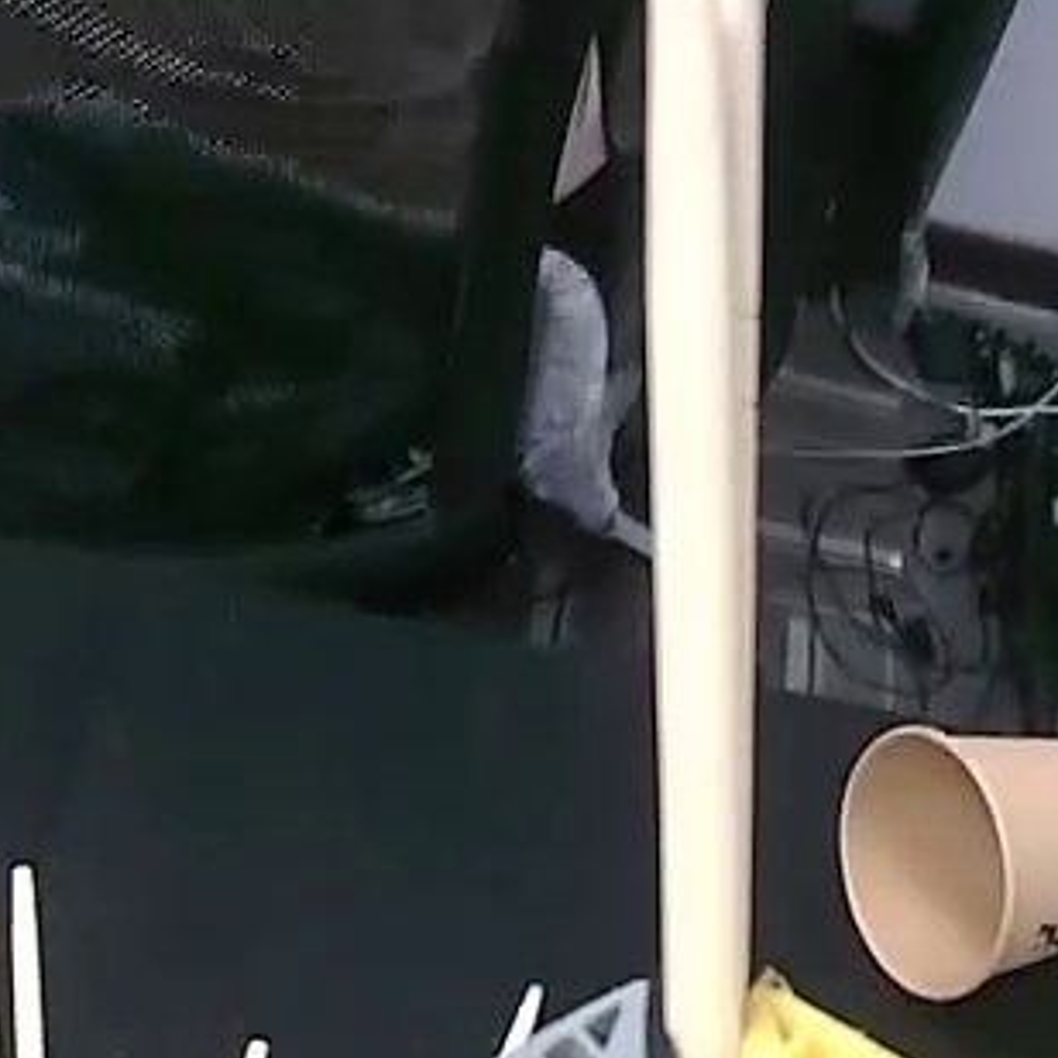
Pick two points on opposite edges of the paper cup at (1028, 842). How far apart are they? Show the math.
Actual size ≈ 6.0 cm
Endpoints: (1028, 740), (1028, 966)
Size in the image = 966 − 740 = 226 px
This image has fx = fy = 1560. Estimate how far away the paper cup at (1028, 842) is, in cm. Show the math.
Distance = focal length × actual size / size in the image = 1560 × 6.0 / 226 = 41.4 cm
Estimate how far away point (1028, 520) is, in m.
1.52
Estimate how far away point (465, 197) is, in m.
0.65
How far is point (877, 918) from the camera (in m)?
0.44
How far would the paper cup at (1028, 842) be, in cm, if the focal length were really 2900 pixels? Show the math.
Distance = focal length × actual size / size in the image = 2900 × 6.0 / 226 = 77.0 cm
